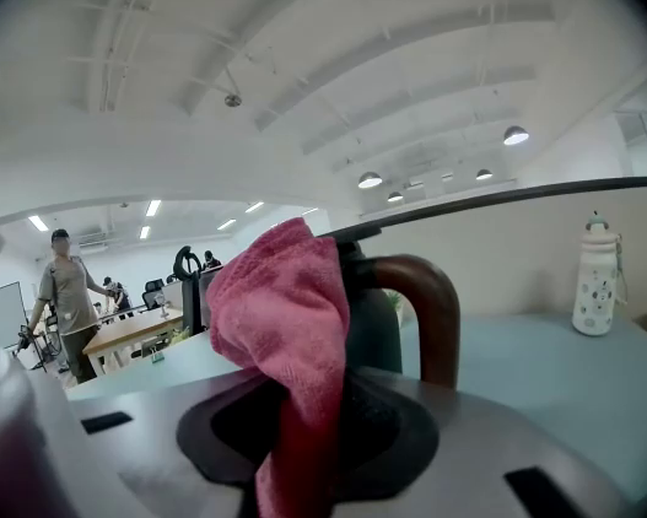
> Compute the depth of the brown handle in camera coordinates.
0.09 m
> Give the depth of pixel (247, 163) relative to the camera.
2.97 m
